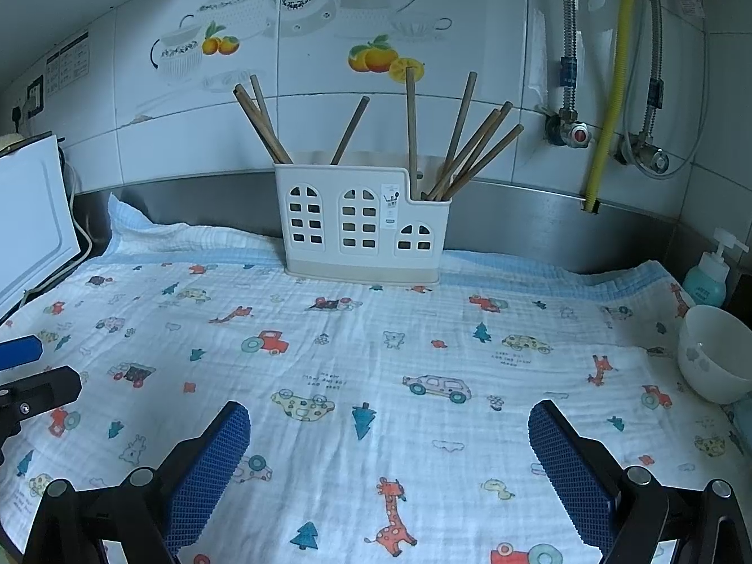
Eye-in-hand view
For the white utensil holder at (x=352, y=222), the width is 18.7 centimeters.
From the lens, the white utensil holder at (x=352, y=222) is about 36.8 centimeters away.
